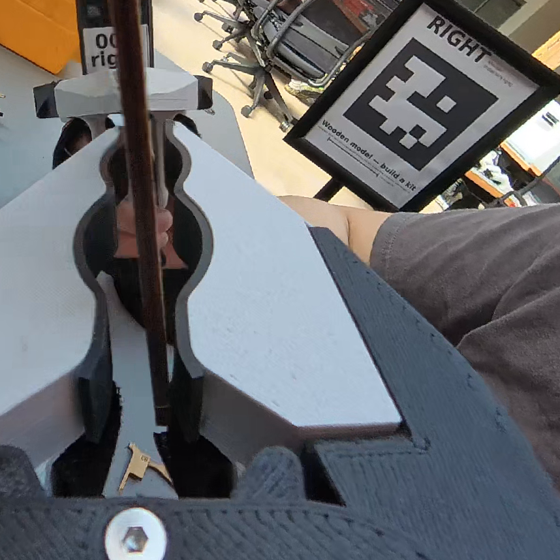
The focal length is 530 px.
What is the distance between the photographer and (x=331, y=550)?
58 millimetres

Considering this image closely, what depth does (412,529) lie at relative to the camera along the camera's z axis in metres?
0.065

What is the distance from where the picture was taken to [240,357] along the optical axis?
0.076 meters

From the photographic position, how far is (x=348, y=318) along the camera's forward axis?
0.085 metres

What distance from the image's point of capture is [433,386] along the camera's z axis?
79mm

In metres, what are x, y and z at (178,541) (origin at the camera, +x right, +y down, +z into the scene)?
(-0.011, 0.024, 0.055)

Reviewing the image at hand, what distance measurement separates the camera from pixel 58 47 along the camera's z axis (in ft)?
1.399

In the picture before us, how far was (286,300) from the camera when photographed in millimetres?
86

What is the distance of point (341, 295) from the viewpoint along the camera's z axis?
0.289 feet

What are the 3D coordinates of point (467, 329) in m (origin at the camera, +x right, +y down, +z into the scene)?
(0.132, 0.028, 0.462)

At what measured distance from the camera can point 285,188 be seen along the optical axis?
2767 millimetres
